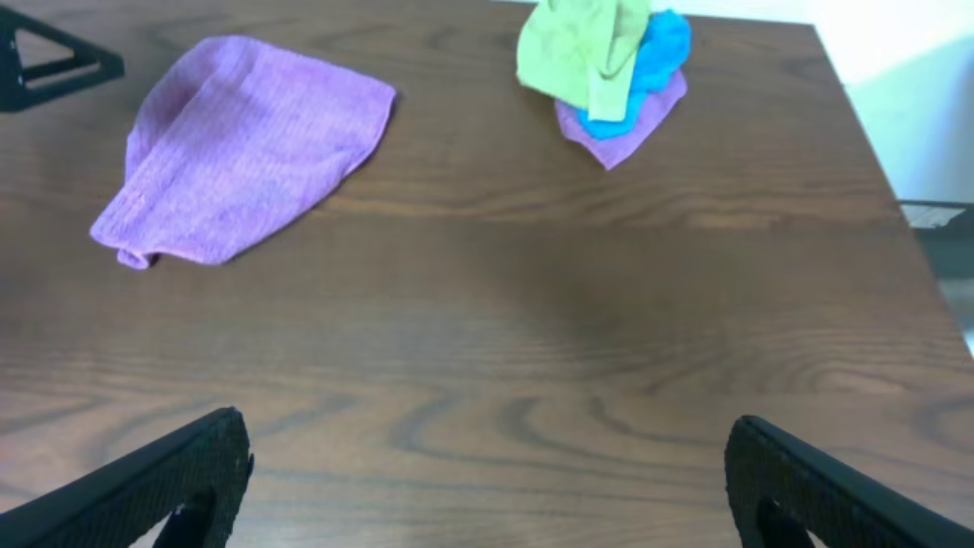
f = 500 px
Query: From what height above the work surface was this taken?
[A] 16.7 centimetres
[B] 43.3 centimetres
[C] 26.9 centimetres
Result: B
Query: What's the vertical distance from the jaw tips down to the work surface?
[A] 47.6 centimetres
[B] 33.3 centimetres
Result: B
